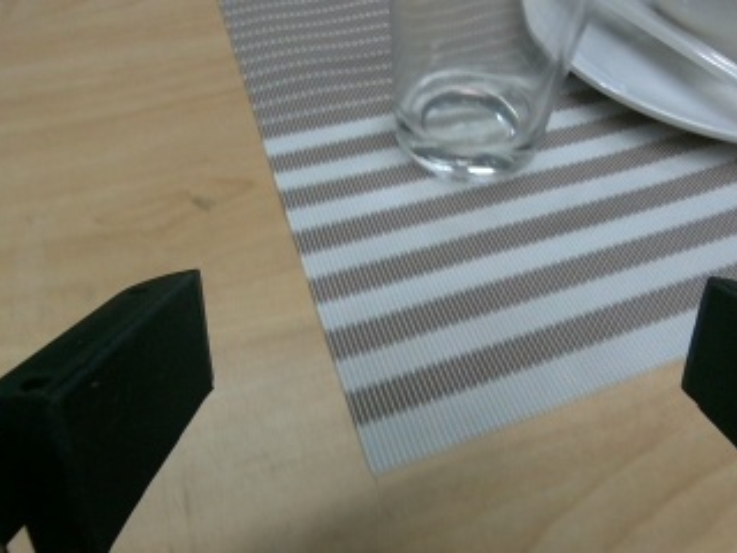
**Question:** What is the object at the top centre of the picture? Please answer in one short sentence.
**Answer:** It is a clear drinking glass.

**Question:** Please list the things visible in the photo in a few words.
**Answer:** Glass, plate, striped placemat, wooden surface, black gripper fingers

**Question:** Taking depth into account, what's the distance between the spot at column 67, row 33 and the plate seen at column 696, row 97?
**Answer:** 326 mm

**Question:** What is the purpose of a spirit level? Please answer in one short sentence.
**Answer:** A spirit level is used to check whether a surface is horizontal or vertical.

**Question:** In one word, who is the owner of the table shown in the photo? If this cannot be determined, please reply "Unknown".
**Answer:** Unknown

